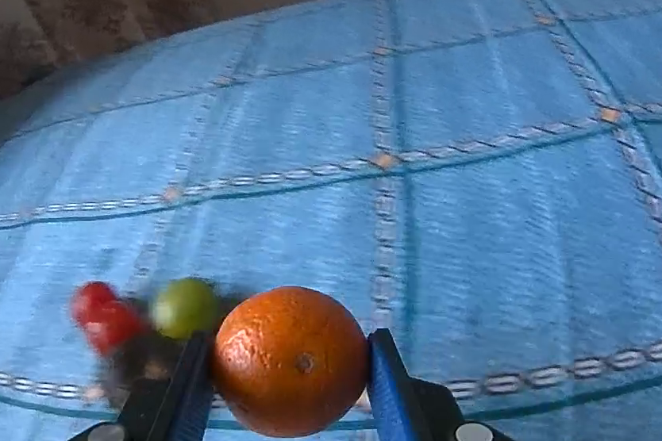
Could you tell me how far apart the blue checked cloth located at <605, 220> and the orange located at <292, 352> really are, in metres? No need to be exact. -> 0.15 metres
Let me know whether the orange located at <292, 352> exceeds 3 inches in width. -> no
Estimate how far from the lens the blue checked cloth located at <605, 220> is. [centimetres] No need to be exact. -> 18 centimetres
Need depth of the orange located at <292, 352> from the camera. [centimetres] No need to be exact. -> 11 centimetres
